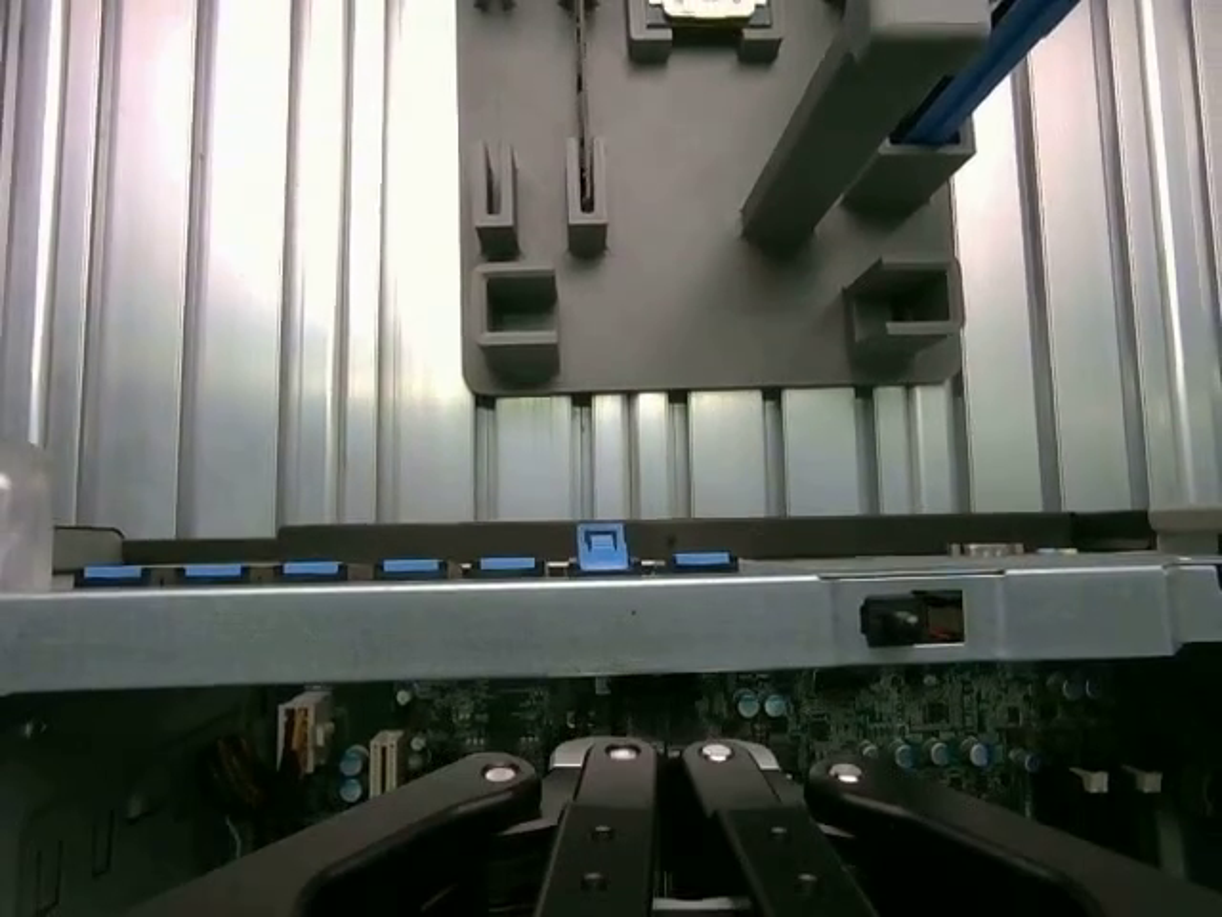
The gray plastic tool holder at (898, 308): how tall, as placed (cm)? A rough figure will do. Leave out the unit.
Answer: 4
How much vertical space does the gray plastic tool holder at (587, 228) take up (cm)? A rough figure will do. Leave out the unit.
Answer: 2
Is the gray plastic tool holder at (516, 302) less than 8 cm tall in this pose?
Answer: yes
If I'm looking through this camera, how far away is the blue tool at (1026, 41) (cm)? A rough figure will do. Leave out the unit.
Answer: 24
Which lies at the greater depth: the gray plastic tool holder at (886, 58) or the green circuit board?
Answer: green circuit board
